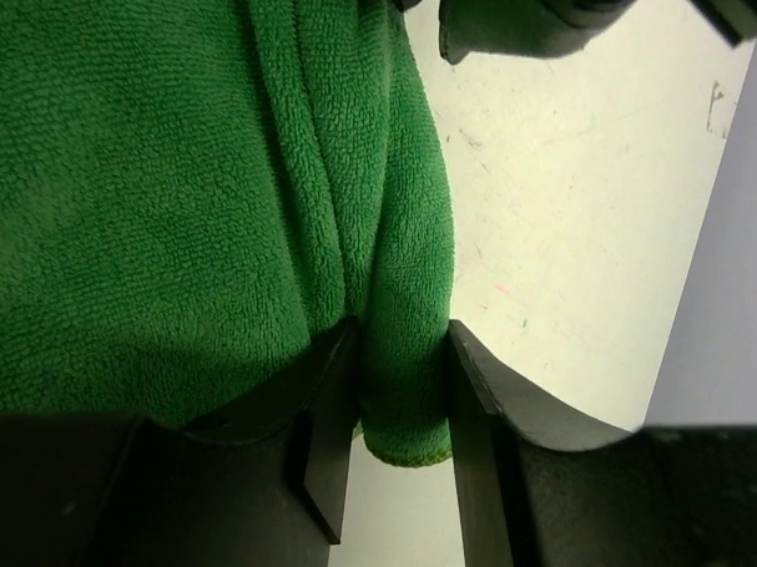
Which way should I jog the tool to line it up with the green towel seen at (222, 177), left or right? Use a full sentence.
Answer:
To line up with the green towel, the gripper must shift left.
